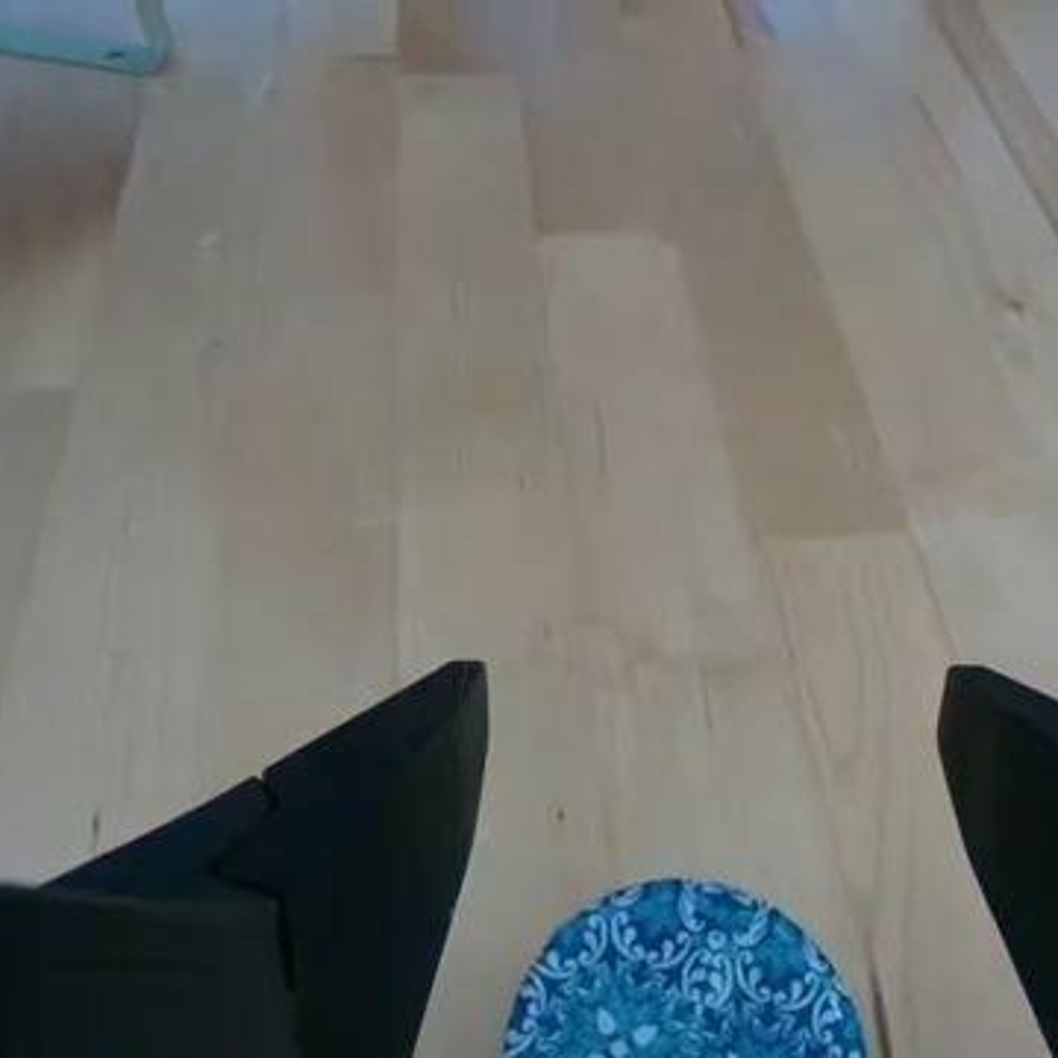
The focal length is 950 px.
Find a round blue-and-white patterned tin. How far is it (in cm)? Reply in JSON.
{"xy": [689, 971], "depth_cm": 16.8}
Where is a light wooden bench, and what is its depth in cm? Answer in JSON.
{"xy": [645, 442], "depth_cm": 28.4}
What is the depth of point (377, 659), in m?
0.240
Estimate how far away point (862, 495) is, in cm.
27.9
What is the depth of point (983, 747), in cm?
9.6
